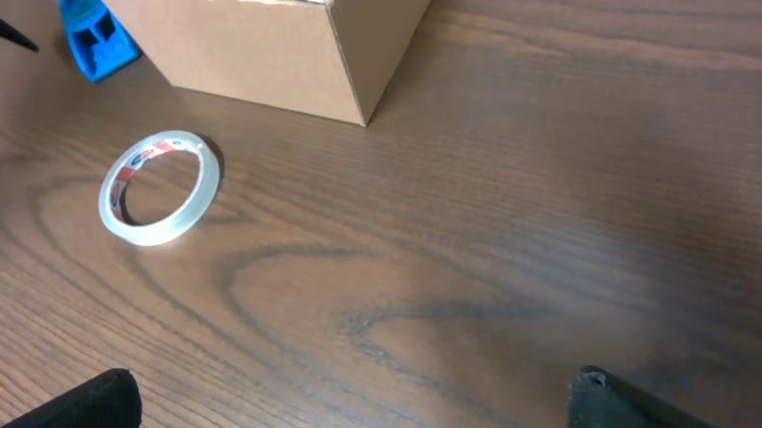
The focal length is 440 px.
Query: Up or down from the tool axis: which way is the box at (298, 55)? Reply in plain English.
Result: To aim directly at the box at (298, 55), the end effector must shift, in its own frame, up.
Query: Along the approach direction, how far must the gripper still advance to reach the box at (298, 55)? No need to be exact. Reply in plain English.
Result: Depth-wise, along the approach, the box at (298, 55) lies in front of the fingers by 0.23 m.
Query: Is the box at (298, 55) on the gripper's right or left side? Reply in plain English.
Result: Horizontally, the box at (298, 55) is offset from the gripper to the left.
